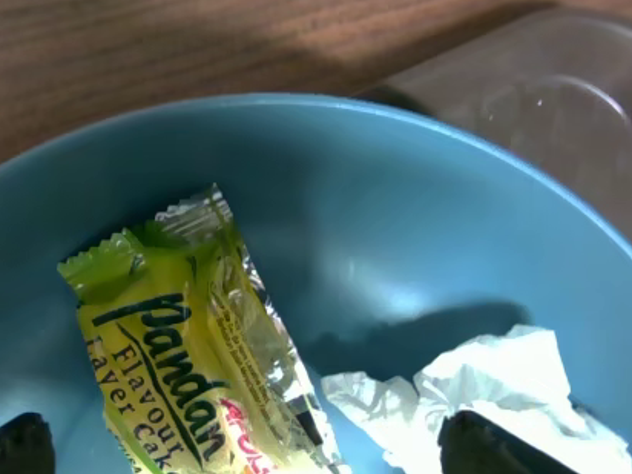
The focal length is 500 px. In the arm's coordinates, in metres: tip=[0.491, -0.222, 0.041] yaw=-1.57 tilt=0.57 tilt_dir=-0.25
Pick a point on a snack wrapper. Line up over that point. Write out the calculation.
Snack wrapper: at (215, 418)
Where the gripper would land: (227, 418)
Error right in the picture ≈ -0.003 m
Error up in the picture ≈ 0.000 m
Picture right, in the arm's axes = (cos(yaw), sin(yaw)) = (cos(-1.57), sin(-1.57)) = (0.001, -1.000)
Picture up, in the arm's axes = (-sin(yaw), cos(yaw)) = (1.000, 0.001)
Move = error right * picture right + error up * picture up = -0.003 * (0.001, -1.000) + 0.000 * (1.000, 0.001) = (0.000, 0.003) m
Goal = tip + move = (0.491, -0.222) + (0.000, 0.003) = (0.491, -0.219) m
Distance to move = sqrt(0.000^2 + 0.003^2) = 0.003 m
Lined up already (within 0.02 m)? 0.003 < 0.02, so yes
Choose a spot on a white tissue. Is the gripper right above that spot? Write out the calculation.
White tissue: at (497, 378)
Where the gripper would land: (227, 418)
Error right in the picture ≈ 0.066 m
Error up in the picture ≈ 0.009 m
Picture right, in the arm's axes = (cos(yaw), sin(yaw)) = (cos(-1.57), sin(-1.57)) = (0.001, -1.000)
Picture up, in the arm's axes = (-sin(yaw), cos(yaw)) = (1.000, 0.001)
Move = error right * picture right + error up * picture up = 0.066 * (0.001, -1.000) + 0.009 * (1.000, 0.001) = (0.009, -0.066) m
Goal = tip + move = (0.491, -0.222) + (0.009, -0.066) = (0.500, -0.288) m
Distance to move = sqrt(0.009^2 + (-0.066)^2) = 0.067 m
Lined up (within 0.02 m)? 0.067 >= 0.02, so no
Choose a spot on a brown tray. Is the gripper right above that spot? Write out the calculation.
Brown tray: at (566, 86)
Where the gripper would land: (227, 418)
Error right in the picture ≈ 0.111 m
Error up in the picture ≈ 0.097 m
Picture right, in the arm's axes = (cos(yaw), sin(yaw)) = (cos(-1.57), sin(-1.57)) = (0.001, -1.000)
Picture up, in the arm's axes = (-sin(yaw), cos(yaw)) = (1.000, 0.001)
Move = error right * picture right + error up * picture up = 0.111 * (0.001, -1.000) + 0.097 * (1.000, 0.001) = (0.097, -0.111) m
Goal = tip + move = (0.491, -0.222) + (0.097, -0.111) = (0.588, -0.333) m
Distance to move = sqrt(0.097^2 + (-0.111)^2) = 0.147 m
Lined up (within 0.02 m)? 0.147 >= 0.02, so no
